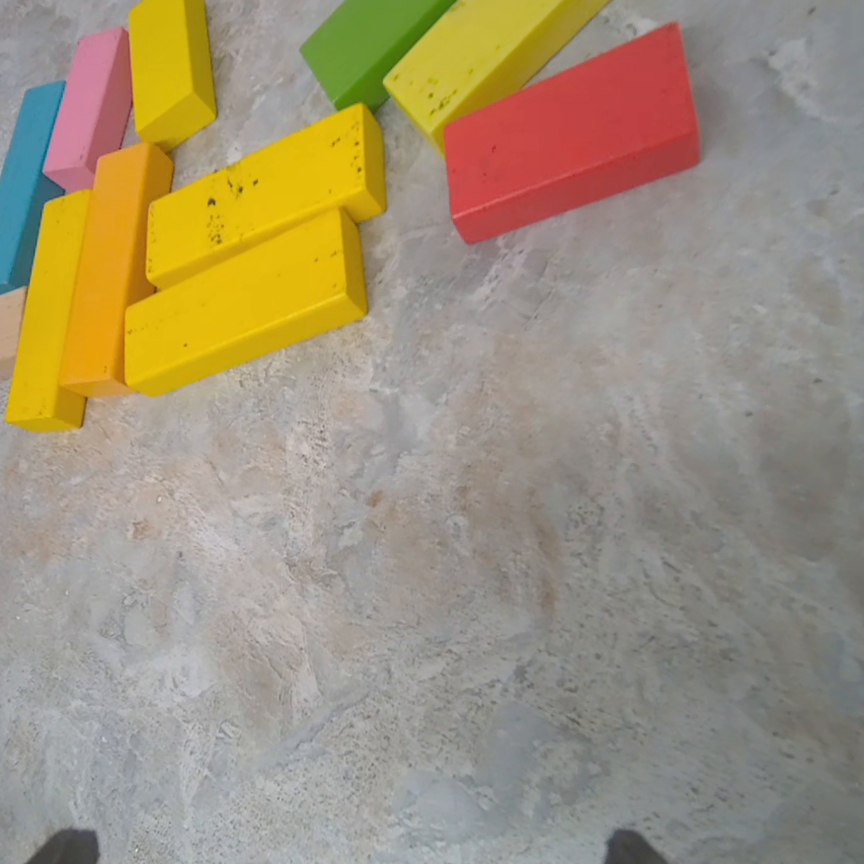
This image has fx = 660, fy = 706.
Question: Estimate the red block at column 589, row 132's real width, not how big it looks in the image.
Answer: 3.3 centimeters

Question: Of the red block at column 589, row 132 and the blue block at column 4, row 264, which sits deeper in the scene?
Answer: the blue block

